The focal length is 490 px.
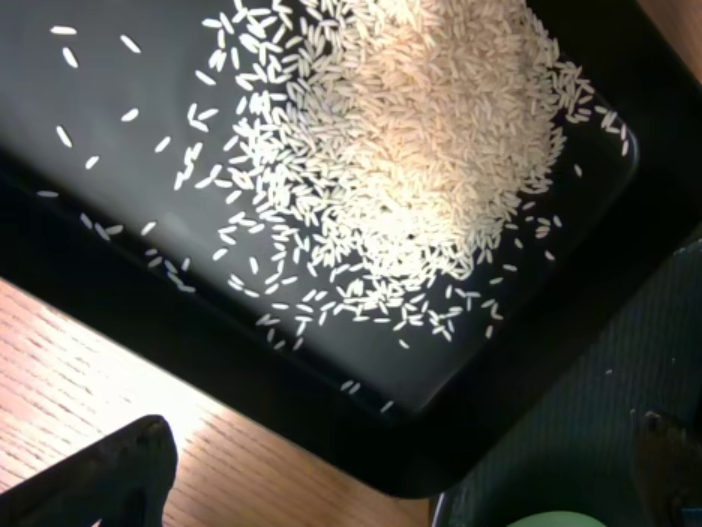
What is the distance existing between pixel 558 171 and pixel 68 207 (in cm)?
18.9

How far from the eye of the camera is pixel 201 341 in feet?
0.619

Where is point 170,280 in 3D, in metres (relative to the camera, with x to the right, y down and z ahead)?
(-0.068, 0.006, 0.195)

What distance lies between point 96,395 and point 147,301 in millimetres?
57

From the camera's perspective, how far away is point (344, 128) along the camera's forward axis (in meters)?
0.184

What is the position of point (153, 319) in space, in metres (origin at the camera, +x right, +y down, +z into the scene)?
(-0.069, 0.020, 0.181)

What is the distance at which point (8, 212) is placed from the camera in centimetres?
17.3

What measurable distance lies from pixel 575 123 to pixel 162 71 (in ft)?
0.514

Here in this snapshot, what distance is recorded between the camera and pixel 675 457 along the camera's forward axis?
7.5 cm

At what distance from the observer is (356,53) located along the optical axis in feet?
0.578

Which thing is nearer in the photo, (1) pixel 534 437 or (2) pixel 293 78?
(2) pixel 293 78

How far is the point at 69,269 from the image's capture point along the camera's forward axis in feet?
0.566

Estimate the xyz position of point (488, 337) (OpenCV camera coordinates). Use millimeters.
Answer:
(63, 34, 217)

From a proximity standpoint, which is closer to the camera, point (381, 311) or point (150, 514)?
point (150, 514)

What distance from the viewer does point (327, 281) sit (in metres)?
0.202

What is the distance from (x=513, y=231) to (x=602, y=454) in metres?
0.138

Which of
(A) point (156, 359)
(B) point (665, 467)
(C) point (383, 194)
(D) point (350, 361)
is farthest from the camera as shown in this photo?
(D) point (350, 361)

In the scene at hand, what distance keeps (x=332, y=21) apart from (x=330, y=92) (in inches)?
0.93

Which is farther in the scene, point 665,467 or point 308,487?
point 308,487

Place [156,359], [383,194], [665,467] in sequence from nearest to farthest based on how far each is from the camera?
[665,467] < [156,359] < [383,194]

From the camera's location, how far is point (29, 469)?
0.716 feet

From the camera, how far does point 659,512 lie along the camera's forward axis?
0.266 ft

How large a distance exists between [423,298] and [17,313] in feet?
0.516
